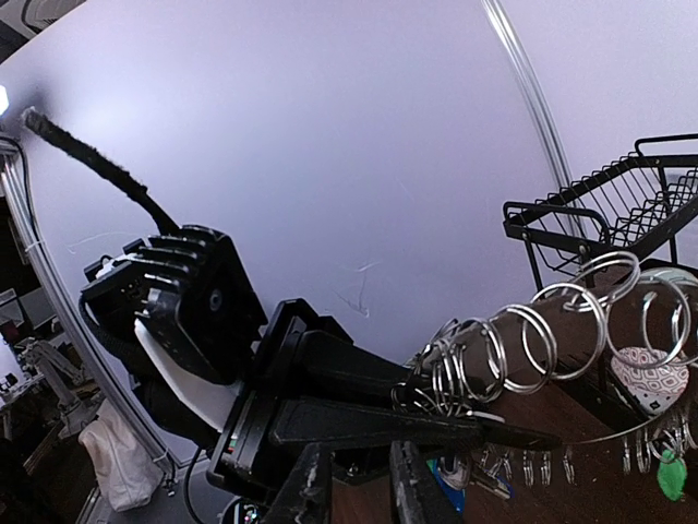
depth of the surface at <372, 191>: 25.3 inches
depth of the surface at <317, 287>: 25.5 inches
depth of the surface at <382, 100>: 24.5 inches
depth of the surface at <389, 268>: 26.3 inches
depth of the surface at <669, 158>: 14.4 inches
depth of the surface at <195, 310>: 3.9 inches
